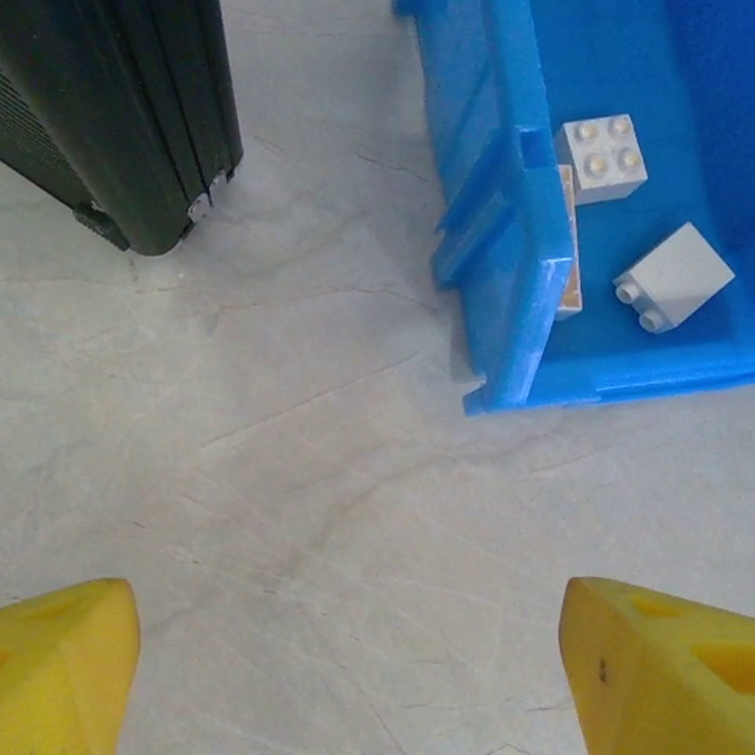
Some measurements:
[request] The black case at 87,95 — depth? In centimeters, please.
[reply] 14.9
[request] As seen by the hand camera, should the hand move up or down to line up on the black case at 87,95?
[reply] up
[request] Lateral offset direction of the black case at 87,95 relative to the TCP: left or right?
[reply] left
